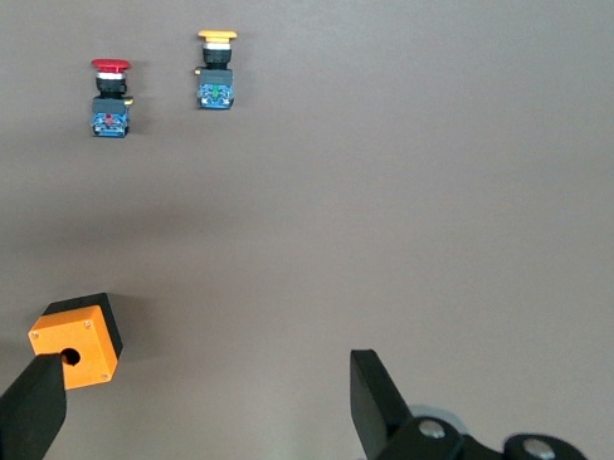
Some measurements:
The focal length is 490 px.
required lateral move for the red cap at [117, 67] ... left
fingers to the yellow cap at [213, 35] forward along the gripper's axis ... 33.4 cm
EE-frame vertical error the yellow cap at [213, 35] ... up 16.7 cm
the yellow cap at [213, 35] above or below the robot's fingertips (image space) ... above
